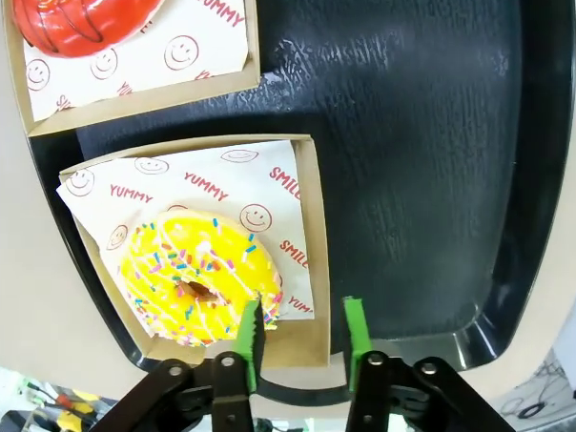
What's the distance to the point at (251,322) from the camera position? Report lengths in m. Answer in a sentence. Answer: In camera coordinates, the point at (251,322) has a depth of 0.126 m.
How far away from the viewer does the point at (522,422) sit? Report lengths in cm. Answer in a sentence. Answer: The camera is separated from the point at (522,422) by 193.7 cm.
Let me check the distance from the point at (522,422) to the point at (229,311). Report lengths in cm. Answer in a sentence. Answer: The direct distance between the point at (522,422) and the point at (229,311) works out to 302.8 cm.
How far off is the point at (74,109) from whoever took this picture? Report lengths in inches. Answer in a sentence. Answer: The range from the camera to the point at (74,109) is 6.0 in.
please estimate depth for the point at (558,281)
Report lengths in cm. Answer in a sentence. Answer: The depth of the point at (558,281) is 20.5 cm.
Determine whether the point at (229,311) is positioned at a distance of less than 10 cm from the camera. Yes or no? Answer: No
